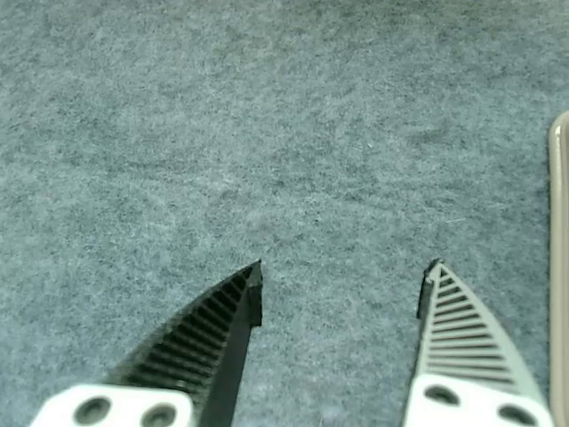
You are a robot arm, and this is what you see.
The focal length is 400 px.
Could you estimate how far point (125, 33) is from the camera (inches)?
approximately 8.8in
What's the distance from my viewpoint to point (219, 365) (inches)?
approximately 3.4in
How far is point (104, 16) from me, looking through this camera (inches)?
approximately 9.1in
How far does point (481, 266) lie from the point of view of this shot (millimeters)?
approximately 162mm
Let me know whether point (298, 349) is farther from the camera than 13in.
no
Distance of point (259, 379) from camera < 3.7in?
no
